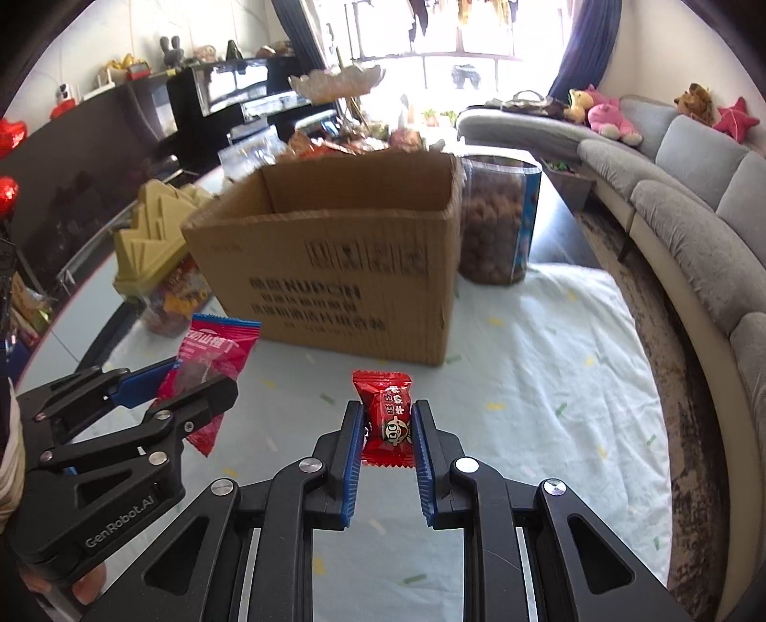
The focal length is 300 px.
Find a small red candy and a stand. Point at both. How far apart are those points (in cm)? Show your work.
Small red candy: at (386, 421), depth ~ 11.4 cm
Stand: at (337, 81), depth ~ 37.3 cm
Gap in the image plane ~ 47.6 cm
Depth gap = 37.3 - 11.4 = 25.9 cm
Total distance = sqrt(gap in the image plane**2 + depth gap**2) = sqrt(47.6**2 + 25.9**2) = 54.2 cm
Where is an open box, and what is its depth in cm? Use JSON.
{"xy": [335, 268], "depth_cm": 19.7}
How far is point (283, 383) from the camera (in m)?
0.27
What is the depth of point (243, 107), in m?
1.10
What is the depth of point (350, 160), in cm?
26.9
